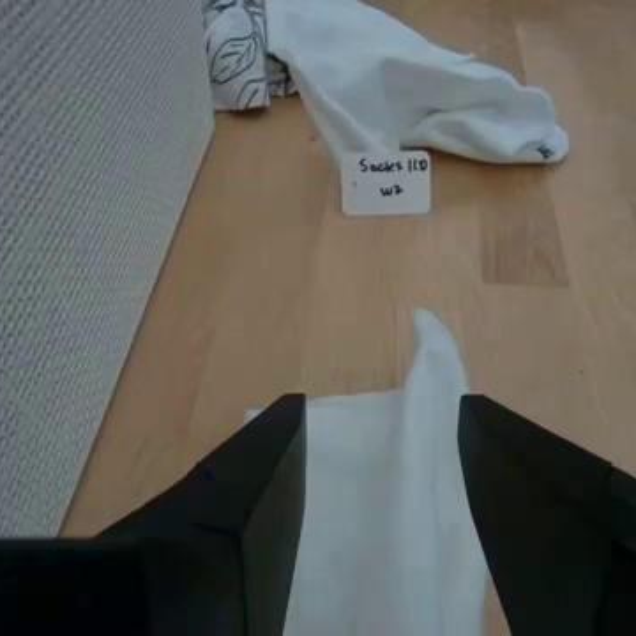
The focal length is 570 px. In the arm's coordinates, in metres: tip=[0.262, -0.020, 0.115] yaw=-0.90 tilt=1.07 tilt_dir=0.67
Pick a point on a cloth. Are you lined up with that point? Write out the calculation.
Cloth: at (389, 575)
Where the gripper would land if lowered straight down: (367, 582)
Offset right in the picture: about 0.007 m
Offset up in the picture: about 0.003 m
Picture right, in the arm's axes = (cos(yaw), sin(yaw)) = (cos(-0.90), sin(-0.90)) = (0.622, -0.783)
Picture up, in the arm's axes = (-sin(yaw), cos(yaw)) = (0.783, 0.622)
Move = offset right * picture right + offset up * picture up = 0.007 * (0.622, -0.783) + 0.003 * (0.783, 0.622) = (0.007, -0.004) m
Target = tip + move = (0.262, -0.020) + (0.007, -0.004) = (0.269, -0.024) m
Distance to move = sqrt(0.007^2 + (-0.004)^2) = 0.008 m
Lined up (within 0.02 m)? 0.008 < 0.02, so yes
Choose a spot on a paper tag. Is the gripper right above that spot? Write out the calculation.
Paper tag: at (386, 177)
Where the gripper would land if lowered straight down: (367, 582)
Offset right in the picture: about 0.019 m
Offset up in the picture: about 0.212 m
Picture right, in the arm's axes = (cos(yaw), sin(yaw)) = (cos(-0.90), sin(-0.90)) = (0.622, -0.783)
Picture up, in the arm's axes = (-sin(yaw), cos(yaw)) = (0.783, 0.622)
Move = offset right * picture right + offset up * picture up = 0.019 * (0.622, -0.783) + 0.212 * (0.783, 0.622) = (0.178, 0.117) m
Target = tip + move = (0.262, -0.020) + (0.178, 0.117) = (0.440, 0.097) m
Distance to move = sqrt(0.178^2 + 0.117^2) = 0.213 m
Lined up (within 0.02 m)? 0.213 >= 0.02, so no
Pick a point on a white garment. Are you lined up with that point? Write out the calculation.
White garment: at (396, 94)
Where the gripper would land if lowered straight down: (367, 582)
Offset right in the picture: about 0.026 m
Offset up in the picture: about 0.253 m
Picture right, in the arm's axes = (cos(yaw), sin(yaw)) = (cos(-0.90), sin(-0.90)) = (0.622, -0.783)
Picture up, in the arm's axes = (-sin(yaw), cos(yaw)) = (0.783, 0.622)
Move = offset right * picture right + offset up * picture up = 0.026 * (0.622, -0.783) + 0.253 * (0.783, 0.622) = (0.214, 0.137) m
Target = tip + move = (0.262, -0.020) + (0.214, 0.137) = (0.476, 0.117) m
Distance to move = sqrt(0.214^2 + 0.137^2) = 0.254 m
Lined up (within 0.02 m)? 0.254 >= 0.02, so no
